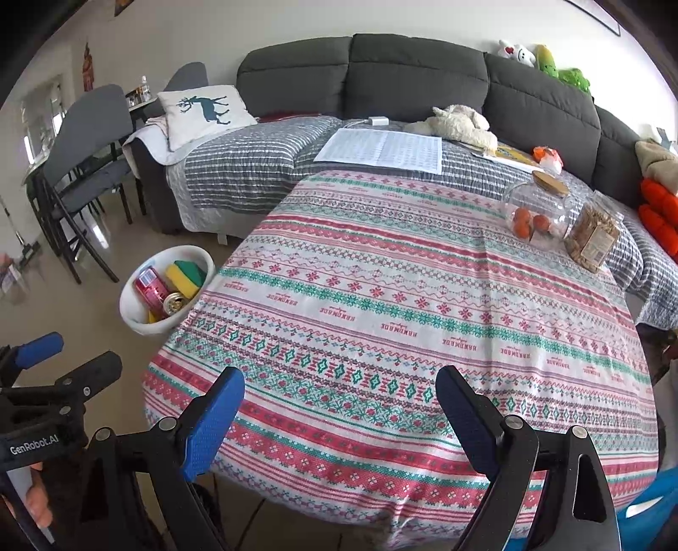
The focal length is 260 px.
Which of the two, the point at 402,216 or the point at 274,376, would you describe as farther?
the point at 402,216

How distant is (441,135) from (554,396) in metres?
0.712

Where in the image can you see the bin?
(140,318)

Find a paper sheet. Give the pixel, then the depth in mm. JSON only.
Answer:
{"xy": [381, 151], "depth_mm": 543}

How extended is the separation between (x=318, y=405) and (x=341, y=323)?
96mm

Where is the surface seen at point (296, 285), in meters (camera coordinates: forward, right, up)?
(0.325, -0.055, 0.015)

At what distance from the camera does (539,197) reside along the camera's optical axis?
0.338m

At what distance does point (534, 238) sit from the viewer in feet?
1.224

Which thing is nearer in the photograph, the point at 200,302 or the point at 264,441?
the point at 264,441

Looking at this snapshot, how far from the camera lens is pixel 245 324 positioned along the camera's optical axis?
0.932 ft

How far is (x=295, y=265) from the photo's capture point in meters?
0.351

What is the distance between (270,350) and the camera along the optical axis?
0.862ft

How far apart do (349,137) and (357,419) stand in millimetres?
652

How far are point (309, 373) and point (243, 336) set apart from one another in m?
0.087

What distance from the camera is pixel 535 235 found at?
36.9 cm

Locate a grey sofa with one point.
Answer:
(415, 68)

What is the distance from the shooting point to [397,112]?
31.14 inches

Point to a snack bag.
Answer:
[593,241]

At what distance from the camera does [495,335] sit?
262 millimetres

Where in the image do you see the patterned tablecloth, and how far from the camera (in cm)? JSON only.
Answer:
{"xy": [381, 296], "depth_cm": 31.2}

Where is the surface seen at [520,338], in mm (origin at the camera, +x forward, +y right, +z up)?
(256, 213, -48)

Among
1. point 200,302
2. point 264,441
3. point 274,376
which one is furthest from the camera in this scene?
point 200,302
